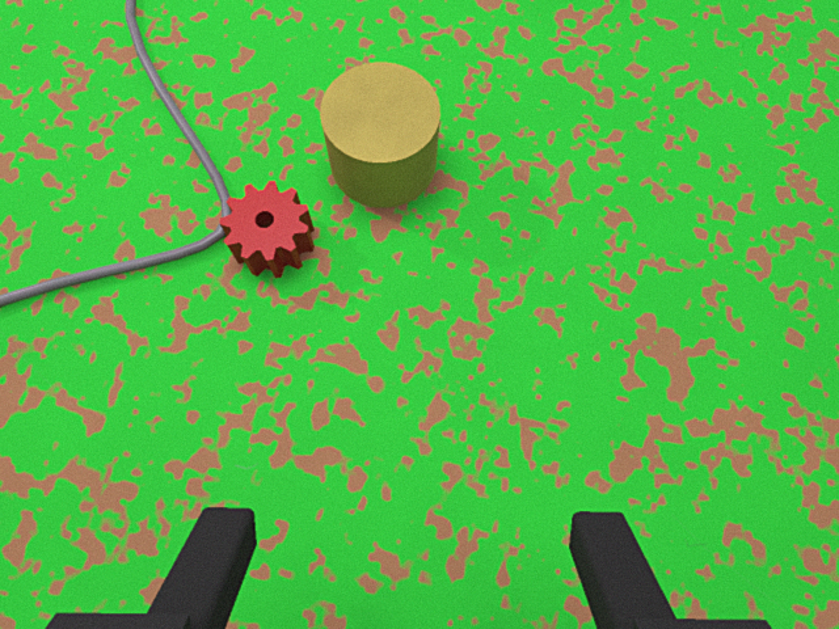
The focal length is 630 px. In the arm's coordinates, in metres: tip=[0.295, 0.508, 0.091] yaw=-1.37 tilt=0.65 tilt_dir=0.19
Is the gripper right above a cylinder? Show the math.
Cylinder: at (382, 134)
Spot straight below the gripper: (410, 529)
Offset right in the image: about -0.014 m
Offset up in the image: about 0.155 m
Image right, in the arm's axes = (cos(yaw), sin(yaw)) = (cos(-1.37), sin(-1.37)) = (0.199, -0.980)
Image up, in the arm's axes = (-sin(yaw), cos(yaw)) = (0.980, 0.199)
Move = offset right * image right + offset up * image up = -0.014 * (0.199, -0.980) + 0.155 * (0.980, 0.199) = (0.149, 0.045) m
New position = tip + move = (0.295, 0.508) + (0.149, 0.045) = (0.444, 0.553) m
Length of the move = sqrt(0.149^2 + 0.045^2) = 0.156 m
Lined up (within 0.02 m)? 0.156 >= 0.02, so no
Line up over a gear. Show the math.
Gear: at (273, 239)
Spot straight below the gripper: (410, 529)
Offset right in the image: about -0.059 m
Offset up in the image: about 0.114 m
Image right, in the arm's axes = (cos(yaw), sin(yaw)) = (cos(-1.37), sin(-1.37)) = (0.199, -0.980)
Image up, in the arm's axes = (-sin(yaw), cos(yaw)) = (0.980, 0.199)
Move = offset right * image right + offset up * image up = -0.059 * (0.199, -0.980) + 0.114 * (0.980, 0.199) = (0.100, 0.081) m
New position = tip + move = (0.295, 0.508) + (0.100, 0.081) = (0.395, 0.589) m
Length of the move = sqrt(0.100^2 + 0.081^2) = 0.129 m
Lined up to begin with (within 0.02 m)? 0.129 >= 0.02, so no
